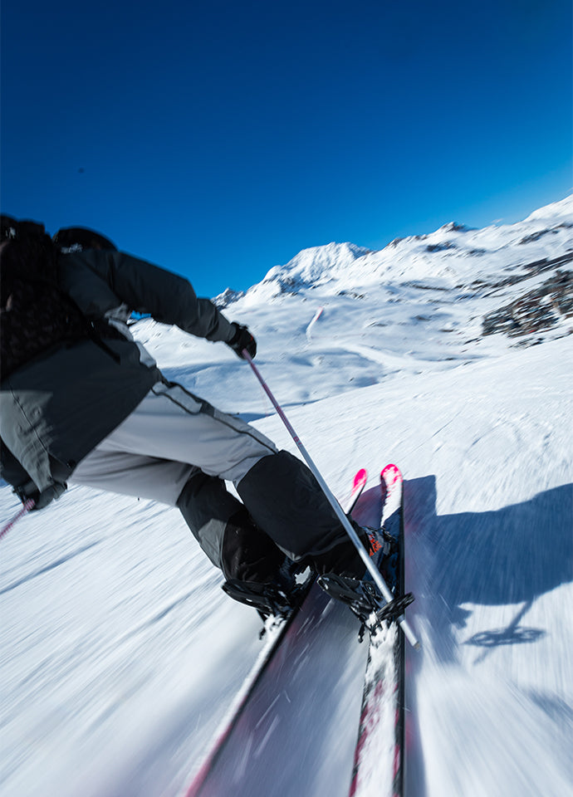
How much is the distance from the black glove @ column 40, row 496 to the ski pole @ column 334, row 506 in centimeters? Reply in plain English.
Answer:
Straight-line distance, the black glove @ column 40, row 496 to the ski pole @ column 334, row 506: 82 cm.
